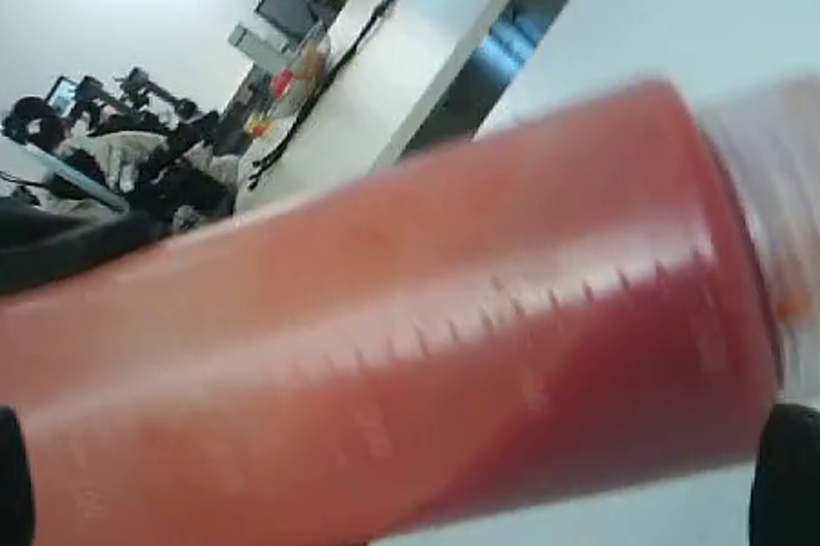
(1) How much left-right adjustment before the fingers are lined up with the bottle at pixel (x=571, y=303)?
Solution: Right by 2.8 centimetres
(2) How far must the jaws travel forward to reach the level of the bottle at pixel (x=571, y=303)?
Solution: 2.4 centimetres
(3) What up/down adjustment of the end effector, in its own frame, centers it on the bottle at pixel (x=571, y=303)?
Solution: Up by 2.1 centimetres
